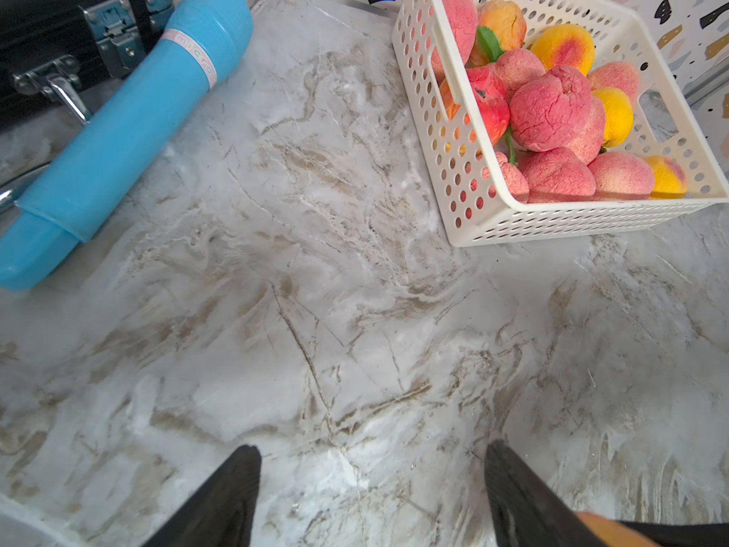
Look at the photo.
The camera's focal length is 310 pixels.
| closer to viewer point (497, 490) vs point (267, 70) | Point (497, 490) |
| farthest of point (446, 188) and point (150, 379) | Point (446, 188) |
| estimated depth of point (116, 295) | 19 cm |
